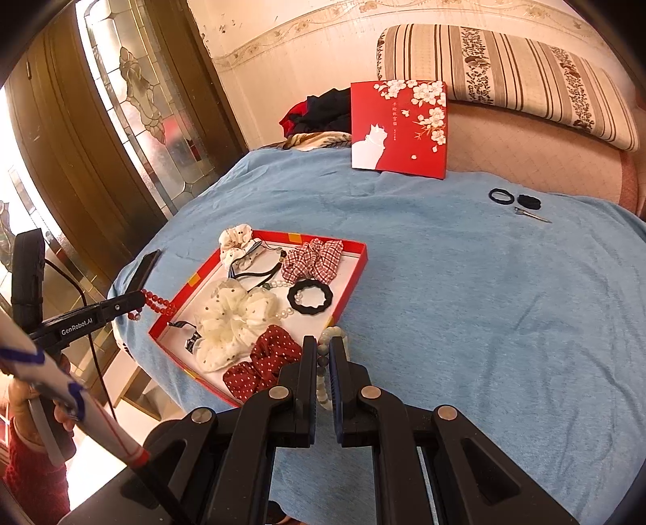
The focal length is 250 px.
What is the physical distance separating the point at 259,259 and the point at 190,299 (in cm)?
14.2

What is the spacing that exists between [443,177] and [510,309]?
35.0 cm

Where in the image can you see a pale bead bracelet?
(329, 335)

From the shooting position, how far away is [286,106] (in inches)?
37.51

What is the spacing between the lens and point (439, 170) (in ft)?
1.517

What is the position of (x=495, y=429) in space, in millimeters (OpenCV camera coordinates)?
(170, 145, 161)

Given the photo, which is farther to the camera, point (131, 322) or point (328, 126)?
point (328, 126)

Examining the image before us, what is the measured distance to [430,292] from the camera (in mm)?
296

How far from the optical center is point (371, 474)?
173 millimetres

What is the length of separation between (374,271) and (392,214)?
13.8cm

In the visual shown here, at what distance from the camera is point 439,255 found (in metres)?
0.330

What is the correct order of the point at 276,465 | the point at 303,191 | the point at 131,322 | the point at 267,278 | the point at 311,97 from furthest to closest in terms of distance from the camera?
the point at 311,97 > the point at 303,191 > the point at 131,322 > the point at 267,278 > the point at 276,465

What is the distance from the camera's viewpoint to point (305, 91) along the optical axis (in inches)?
33.13

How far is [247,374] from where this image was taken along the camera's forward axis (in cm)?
24.0

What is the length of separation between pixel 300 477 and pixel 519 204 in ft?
1.844

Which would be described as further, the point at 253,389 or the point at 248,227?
the point at 248,227

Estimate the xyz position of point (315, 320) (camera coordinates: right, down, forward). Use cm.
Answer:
(-0.5, 4.9, 30.3)

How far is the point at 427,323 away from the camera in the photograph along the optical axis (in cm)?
26.8
